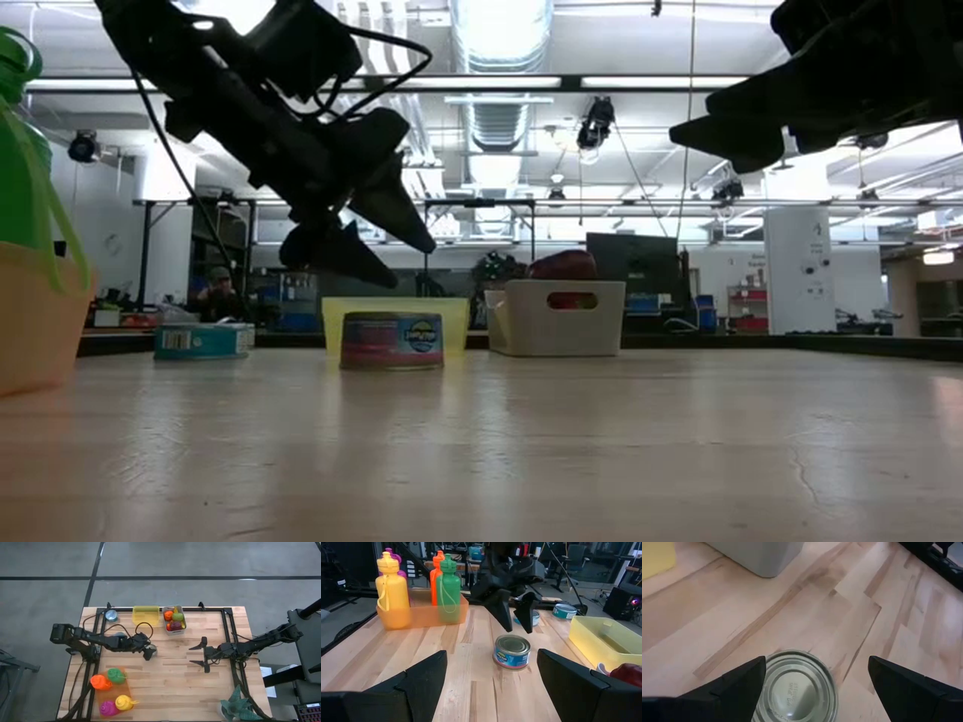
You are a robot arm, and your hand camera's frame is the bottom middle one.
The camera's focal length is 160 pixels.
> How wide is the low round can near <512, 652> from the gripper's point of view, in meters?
0.076 meters
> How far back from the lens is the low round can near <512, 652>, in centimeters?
34.7 centimeters
